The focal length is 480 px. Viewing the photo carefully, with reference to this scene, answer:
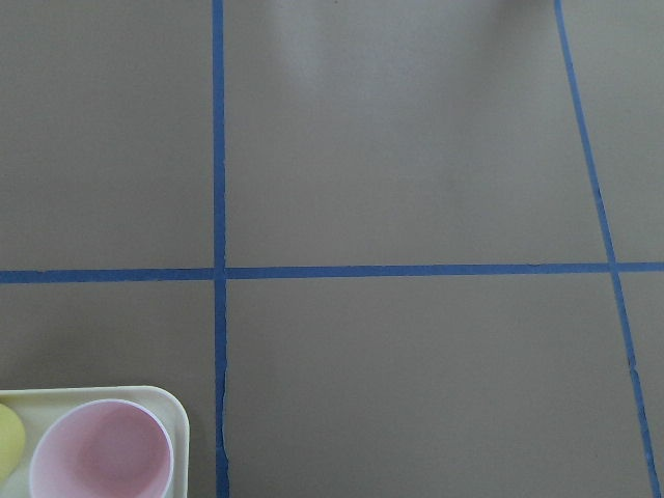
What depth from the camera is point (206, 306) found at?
393 millimetres

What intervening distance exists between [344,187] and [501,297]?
182 mm

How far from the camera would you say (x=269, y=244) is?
418 mm

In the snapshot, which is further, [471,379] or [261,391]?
[471,379]

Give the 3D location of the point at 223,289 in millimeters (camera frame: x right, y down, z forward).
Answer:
(-90, 32, 400)

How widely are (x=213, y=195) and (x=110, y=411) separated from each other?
0.614 ft

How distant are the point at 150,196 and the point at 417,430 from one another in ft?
0.98

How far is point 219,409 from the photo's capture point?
0.38 meters

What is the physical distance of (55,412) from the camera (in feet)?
1.14

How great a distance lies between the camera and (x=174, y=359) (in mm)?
377

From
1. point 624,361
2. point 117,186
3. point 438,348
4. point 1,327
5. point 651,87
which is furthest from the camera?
point 651,87

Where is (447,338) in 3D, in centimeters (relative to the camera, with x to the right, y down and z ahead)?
(10.4, 7.9, 43.7)

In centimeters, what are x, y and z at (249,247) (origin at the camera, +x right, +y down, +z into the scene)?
(-7.1, -0.4, 41.3)

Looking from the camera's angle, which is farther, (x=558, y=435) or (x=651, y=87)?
(x=651, y=87)

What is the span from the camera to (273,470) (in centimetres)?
37.5

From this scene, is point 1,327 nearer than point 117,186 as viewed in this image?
Yes

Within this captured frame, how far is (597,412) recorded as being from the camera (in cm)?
45.6

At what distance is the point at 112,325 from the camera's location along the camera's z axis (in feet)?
1.22

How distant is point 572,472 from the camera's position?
43.5cm

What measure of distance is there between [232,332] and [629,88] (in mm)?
536

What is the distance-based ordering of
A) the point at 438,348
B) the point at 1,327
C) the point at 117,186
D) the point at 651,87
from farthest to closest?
the point at 651,87 → the point at 438,348 → the point at 117,186 → the point at 1,327

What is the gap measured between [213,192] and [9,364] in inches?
7.84

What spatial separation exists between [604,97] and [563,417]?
36.5 centimetres
